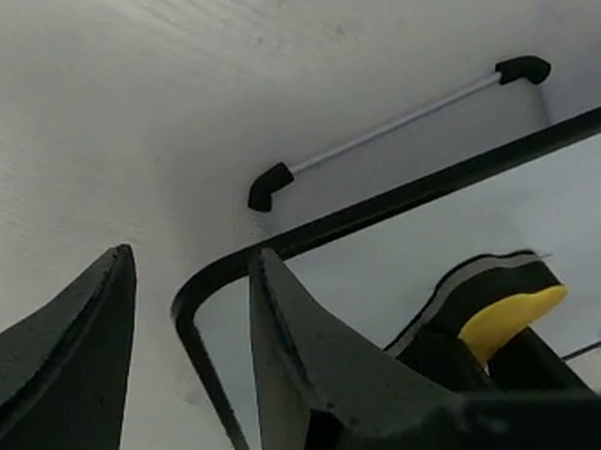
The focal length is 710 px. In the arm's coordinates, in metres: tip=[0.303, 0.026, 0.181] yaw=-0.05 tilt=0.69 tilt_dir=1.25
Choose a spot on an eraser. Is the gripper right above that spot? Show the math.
Eraser: at (508, 316)
Spot straight below the gripper: (127, 138)
Gap right in the image ~ 0.112 m
Gap up in the image ~ -0.042 m
Image right, in the arm's axes = (cos(yaw), sin(yaw)) = (cos(-0.05), sin(-0.05)) = (0.999, -0.050)
Image up, in the arm's axes = (-sin(yaw), cos(yaw)) = (0.050, 0.999)
Move = gap right * image right + gap up * image up = 0.112 * (0.999, -0.050) + (-0.042) * (0.050, 0.999) = (0.110, -0.048) m
New position = tip + move = (0.303, 0.026) + (0.110, -0.048) = (0.413, -0.022) m
Length of the move = sqrt(0.110**2 + (-0.048)**2) = 0.120 m
Lined up (within 0.02 m)? 0.120 >= 0.02, so no
